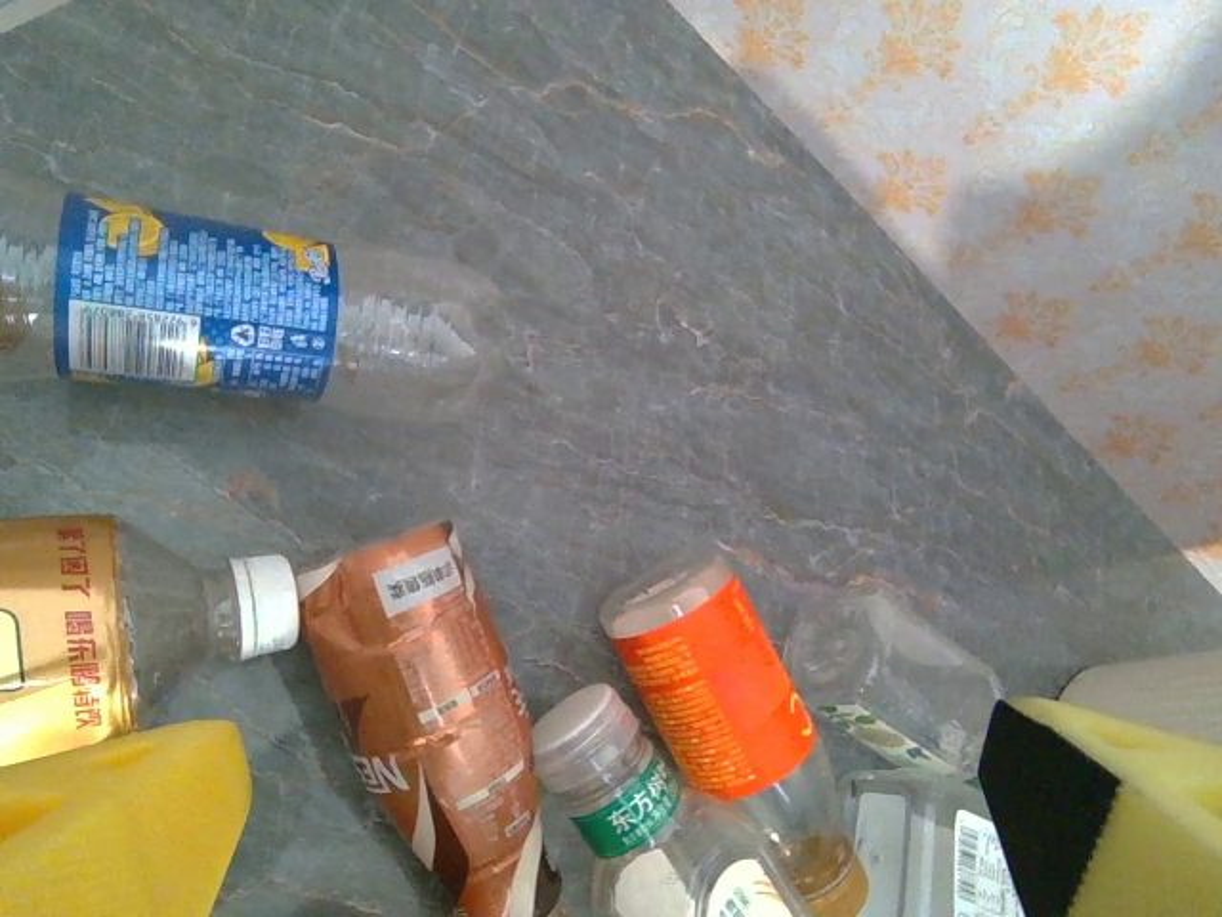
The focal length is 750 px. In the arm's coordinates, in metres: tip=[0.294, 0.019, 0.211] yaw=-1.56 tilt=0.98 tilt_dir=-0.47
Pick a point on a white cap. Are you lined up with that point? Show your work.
White cap: pixel (270, 616)
Spot straight below the gripper: (282, 749)
Error right in the picture ≈ -0.018 m
Error up in the picture ≈ 0.037 m
Picture right, in the arm's axes = (cos(yaw), sin(yaw)) = (cos(-1.56), sin(-1.56)) = (0.011, -1.000)
Picture up, in the arm's axes = (-sin(yaw), cos(yaw)) = (1.000, 0.011)
Move = error right × picture right + error up × picture up = -0.018 × (0.011, -1.000) + 0.037 × (1.000, 0.011) = (0.037, 0.018) m
Target = tip + move = (0.294, 0.019) + (0.037, 0.018) = (0.331, 0.037) m
Length of the move = √(0.037² + 0.018²) = 0.041 m
Lined up (within 0.02 m)? 0.041 ≥ 0.02, so no
